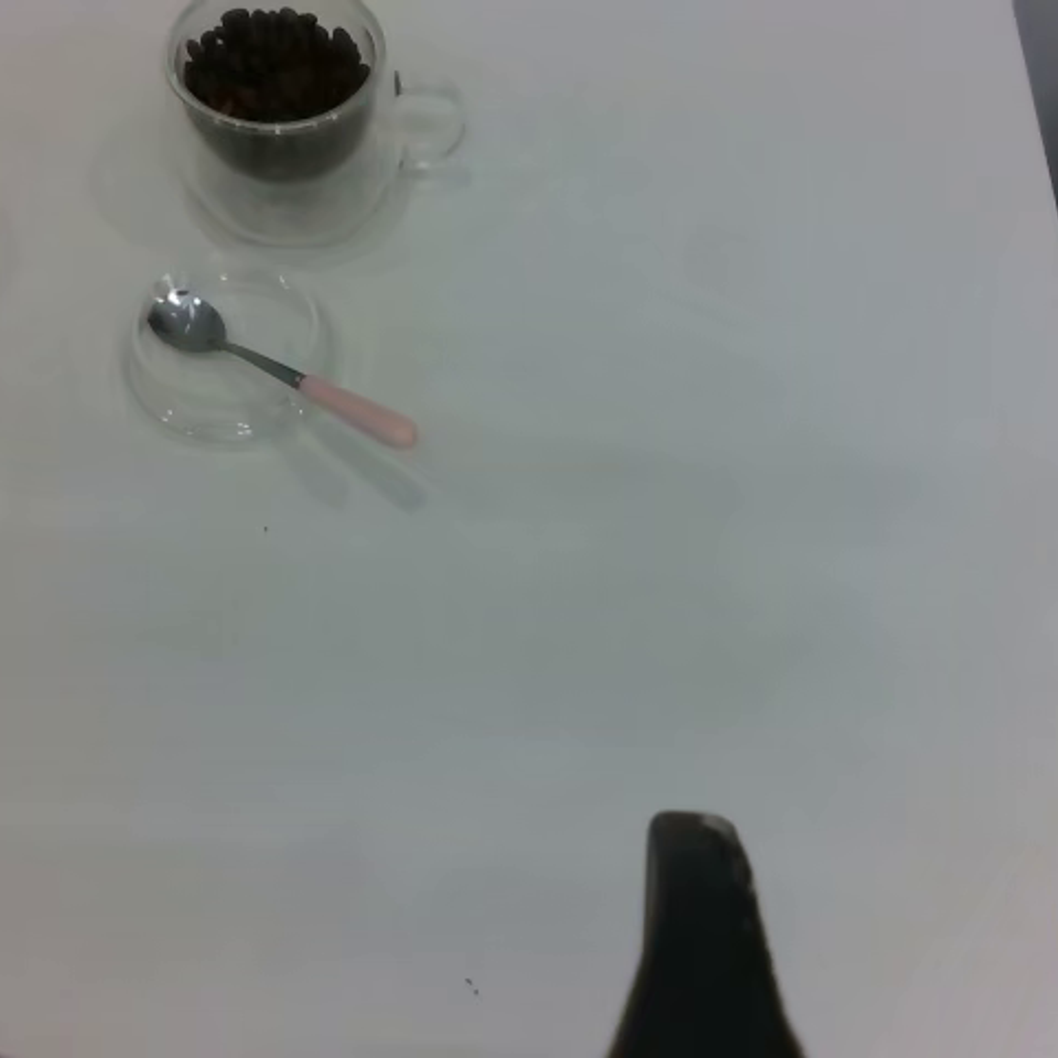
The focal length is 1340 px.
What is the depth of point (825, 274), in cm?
57.8
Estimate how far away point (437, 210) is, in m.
0.59
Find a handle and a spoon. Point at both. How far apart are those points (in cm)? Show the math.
Handle: pixel (397, 430), depth ~ 53.2 cm
Spoon: pixel (186, 320), depth ~ 55.2 cm
Offset across the image ~ 10.0 cm
Depth offset = 55.2 - 53.2 = 2.0 cm
Distance = sqrt(offset across the image**2 + depth offset**2) = sqrt(10.0**2 + 2.0**2) = 10.2 cm
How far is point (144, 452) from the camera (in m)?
0.53
